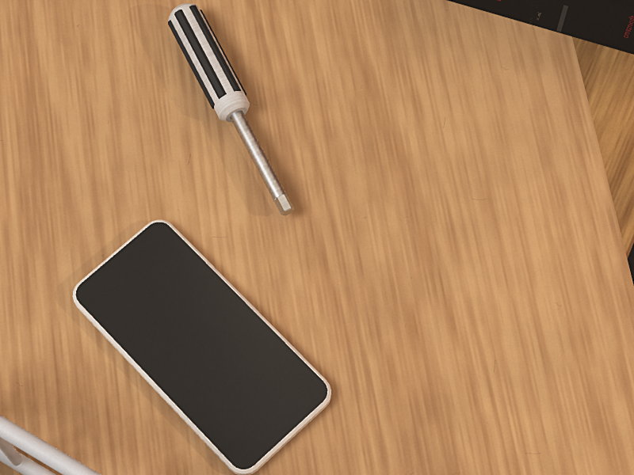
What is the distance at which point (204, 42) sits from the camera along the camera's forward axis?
90.0 cm

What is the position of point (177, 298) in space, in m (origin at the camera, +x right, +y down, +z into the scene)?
(-0.079, 0.034, 0.853)

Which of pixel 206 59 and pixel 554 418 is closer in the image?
pixel 554 418

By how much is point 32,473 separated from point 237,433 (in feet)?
0.369

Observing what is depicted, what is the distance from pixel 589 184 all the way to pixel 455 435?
0.173 metres

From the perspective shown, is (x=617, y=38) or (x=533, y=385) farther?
(x=617, y=38)

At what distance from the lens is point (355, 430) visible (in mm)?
832

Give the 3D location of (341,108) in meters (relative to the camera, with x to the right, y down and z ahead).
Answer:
(0.015, -0.077, 0.906)

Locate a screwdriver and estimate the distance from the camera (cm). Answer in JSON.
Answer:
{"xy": [223, 89], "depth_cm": 88.8}

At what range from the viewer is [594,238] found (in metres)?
0.874

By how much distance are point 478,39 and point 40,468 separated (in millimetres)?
366

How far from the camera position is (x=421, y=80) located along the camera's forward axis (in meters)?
0.913

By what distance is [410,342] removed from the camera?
2.793ft

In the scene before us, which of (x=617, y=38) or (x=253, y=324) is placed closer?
(x=253, y=324)

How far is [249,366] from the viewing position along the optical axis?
838mm

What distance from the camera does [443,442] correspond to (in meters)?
0.830

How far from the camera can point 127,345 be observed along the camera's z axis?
0.843m

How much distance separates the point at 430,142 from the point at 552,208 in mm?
82
